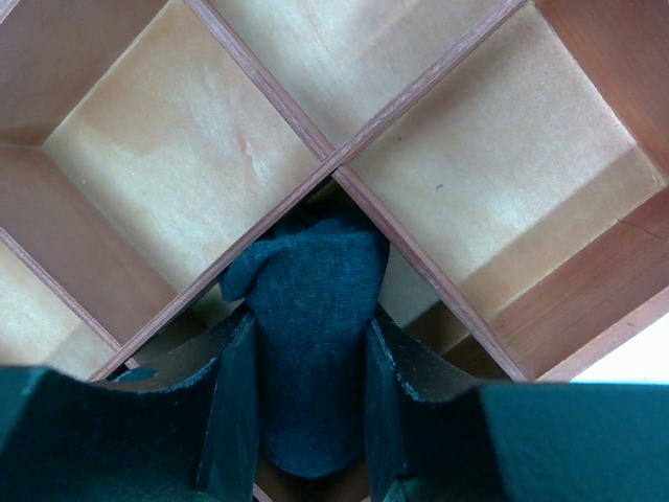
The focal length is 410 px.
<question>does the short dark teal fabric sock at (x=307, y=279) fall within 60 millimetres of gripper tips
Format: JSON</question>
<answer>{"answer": true}</answer>
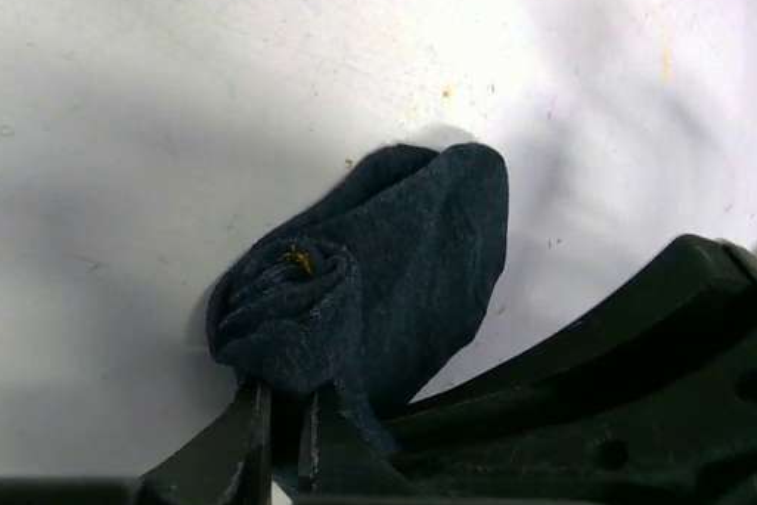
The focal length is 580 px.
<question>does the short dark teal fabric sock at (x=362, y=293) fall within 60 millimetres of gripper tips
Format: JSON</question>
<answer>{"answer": true}</answer>
